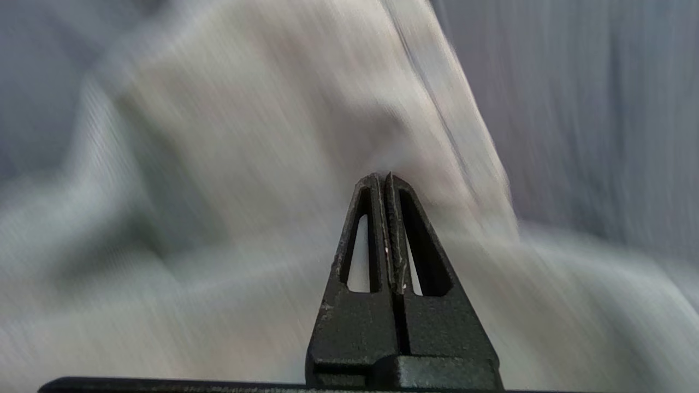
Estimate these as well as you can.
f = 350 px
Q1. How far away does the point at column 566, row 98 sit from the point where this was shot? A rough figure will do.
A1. 15 centimetres

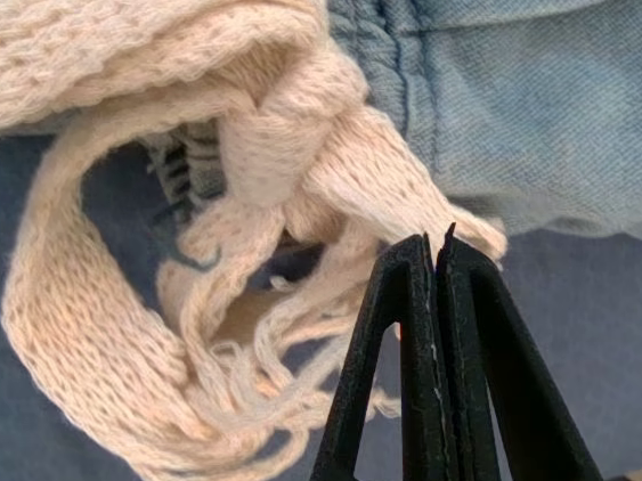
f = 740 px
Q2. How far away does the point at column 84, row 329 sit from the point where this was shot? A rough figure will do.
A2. 13 centimetres

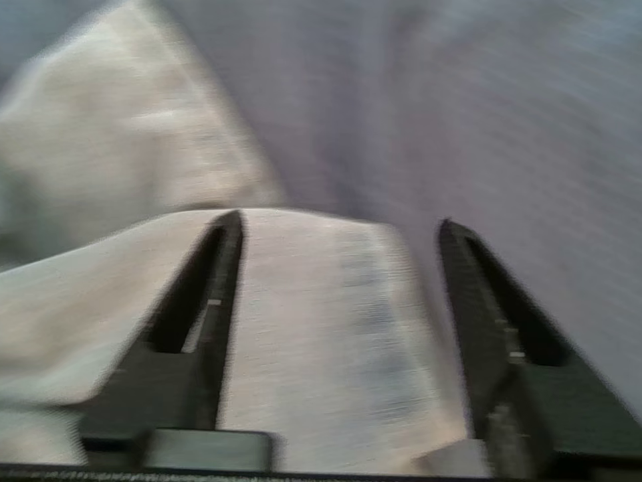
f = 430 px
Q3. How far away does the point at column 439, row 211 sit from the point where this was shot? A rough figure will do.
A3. 22 centimetres

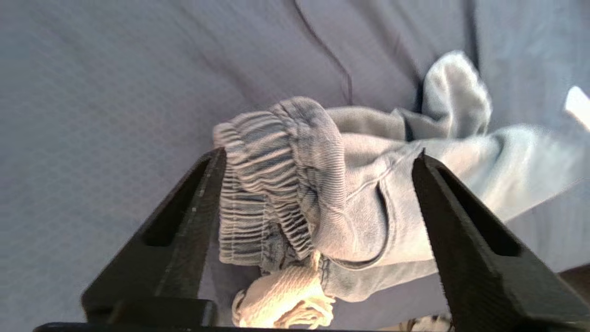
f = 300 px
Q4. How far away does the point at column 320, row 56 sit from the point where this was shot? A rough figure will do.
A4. 33 centimetres

